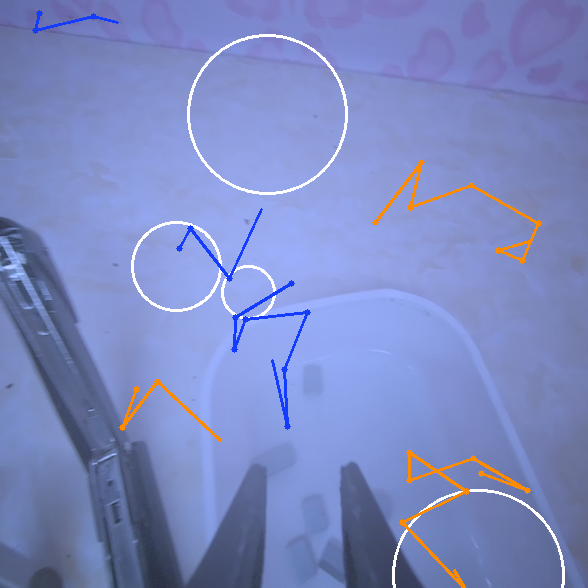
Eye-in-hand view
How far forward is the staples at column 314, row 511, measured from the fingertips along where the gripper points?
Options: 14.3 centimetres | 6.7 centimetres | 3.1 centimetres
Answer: 6.7 centimetres
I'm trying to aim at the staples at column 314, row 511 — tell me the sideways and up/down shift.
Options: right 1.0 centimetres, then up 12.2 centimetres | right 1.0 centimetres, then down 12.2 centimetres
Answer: right 1.0 centimetres, then down 12.2 centimetres
